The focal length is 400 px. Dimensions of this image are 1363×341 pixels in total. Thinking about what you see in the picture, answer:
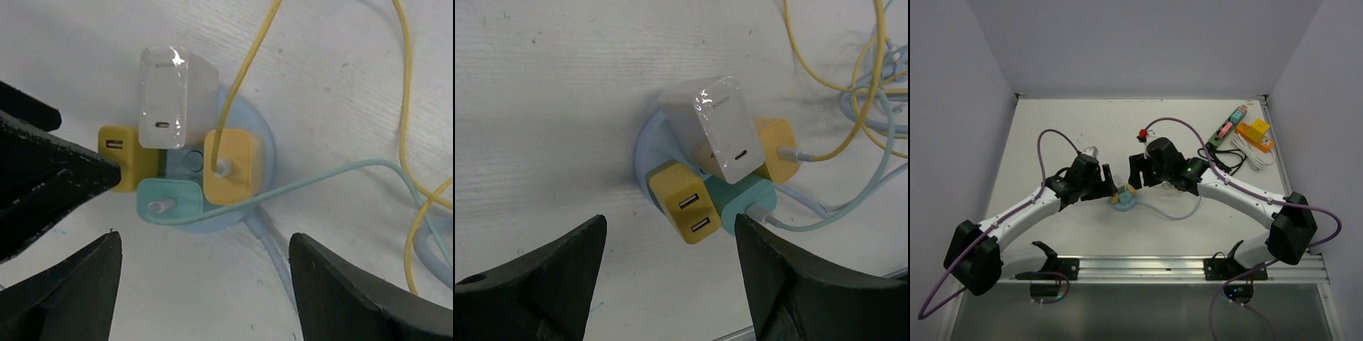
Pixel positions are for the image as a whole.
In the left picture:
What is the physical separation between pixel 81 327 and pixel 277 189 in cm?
20.4

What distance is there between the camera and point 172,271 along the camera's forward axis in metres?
0.314

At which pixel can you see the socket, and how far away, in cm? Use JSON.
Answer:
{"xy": [257, 148], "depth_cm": 23.6}

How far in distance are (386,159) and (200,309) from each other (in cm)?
17.5

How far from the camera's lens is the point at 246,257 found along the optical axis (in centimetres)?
29.7

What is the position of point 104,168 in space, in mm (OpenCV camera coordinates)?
(-62, -1, 201)

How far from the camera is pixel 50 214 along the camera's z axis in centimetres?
18.6

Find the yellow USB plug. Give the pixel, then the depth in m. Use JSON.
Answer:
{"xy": [118, 153], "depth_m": 0.239}

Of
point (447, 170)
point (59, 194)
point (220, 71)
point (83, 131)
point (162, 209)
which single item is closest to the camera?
point (59, 194)

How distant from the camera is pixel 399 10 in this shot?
0.854 ft

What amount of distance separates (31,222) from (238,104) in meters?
0.166

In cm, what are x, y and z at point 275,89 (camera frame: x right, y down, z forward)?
(3.4, -5.6, 28.6)

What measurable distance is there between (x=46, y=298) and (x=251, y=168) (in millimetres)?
150

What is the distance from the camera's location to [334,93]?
27.5cm

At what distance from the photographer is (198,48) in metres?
0.300

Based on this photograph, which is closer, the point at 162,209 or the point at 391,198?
the point at 162,209

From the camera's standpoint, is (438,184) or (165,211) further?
(438,184)

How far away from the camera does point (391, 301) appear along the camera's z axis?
84mm

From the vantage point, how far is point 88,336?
106 mm
